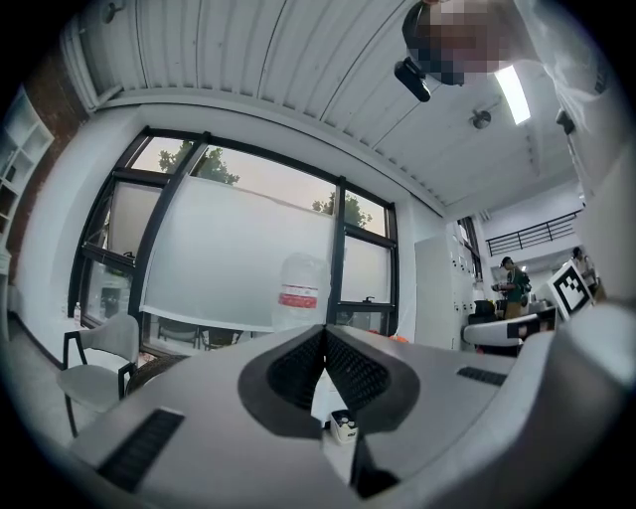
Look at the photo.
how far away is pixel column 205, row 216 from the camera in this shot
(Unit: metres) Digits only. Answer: 1.106
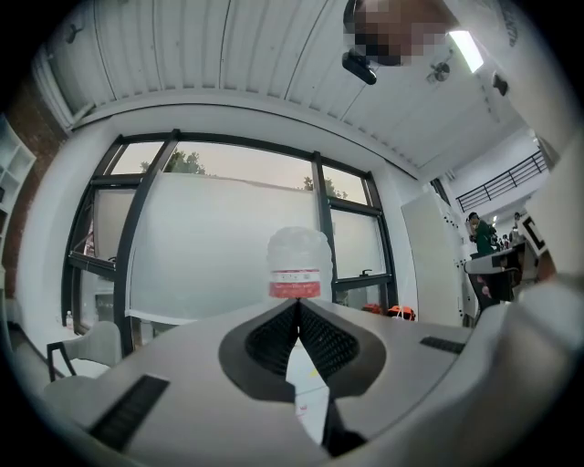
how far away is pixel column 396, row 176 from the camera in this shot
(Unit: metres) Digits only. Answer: 1.674
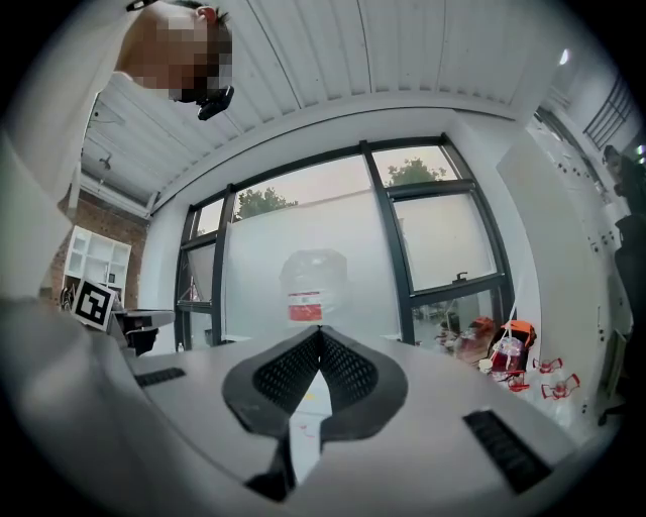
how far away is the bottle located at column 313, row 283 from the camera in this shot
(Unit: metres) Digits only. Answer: 0.527
